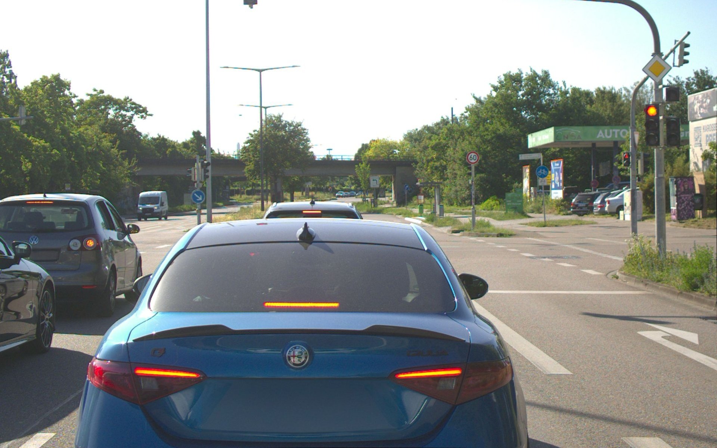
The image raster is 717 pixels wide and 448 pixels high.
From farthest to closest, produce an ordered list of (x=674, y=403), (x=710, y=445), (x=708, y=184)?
(x=708, y=184)
(x=674, y=403)
(x=710, y=445)

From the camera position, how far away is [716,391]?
1039cm

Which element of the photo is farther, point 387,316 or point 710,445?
point 710,445

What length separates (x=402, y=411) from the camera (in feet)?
15.1

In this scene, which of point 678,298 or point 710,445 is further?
point 678,298

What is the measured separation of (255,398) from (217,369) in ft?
0.59

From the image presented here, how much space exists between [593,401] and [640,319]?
7.15 m

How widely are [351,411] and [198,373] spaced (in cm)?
58

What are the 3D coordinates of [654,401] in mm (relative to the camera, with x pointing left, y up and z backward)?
(-2309, -1405, -9916)

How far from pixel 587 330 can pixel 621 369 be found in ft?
11.2

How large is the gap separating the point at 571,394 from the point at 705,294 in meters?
9.76

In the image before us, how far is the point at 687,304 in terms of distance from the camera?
757 inches

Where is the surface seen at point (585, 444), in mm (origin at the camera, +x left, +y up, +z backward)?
(-1454, -1412, -8097)

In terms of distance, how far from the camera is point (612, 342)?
551 inches

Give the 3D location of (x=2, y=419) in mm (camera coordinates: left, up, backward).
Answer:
(2420, -1364, -8761)

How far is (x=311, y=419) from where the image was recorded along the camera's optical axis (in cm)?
455

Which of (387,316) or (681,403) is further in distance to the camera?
(681,403)

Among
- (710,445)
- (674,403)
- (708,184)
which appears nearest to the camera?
(710,445)

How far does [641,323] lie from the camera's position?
1628 centimetres

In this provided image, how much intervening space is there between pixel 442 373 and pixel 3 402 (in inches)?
229

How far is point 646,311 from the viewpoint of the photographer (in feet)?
59.2

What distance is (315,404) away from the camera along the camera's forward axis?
466cm

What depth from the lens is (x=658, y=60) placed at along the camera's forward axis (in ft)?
80.3
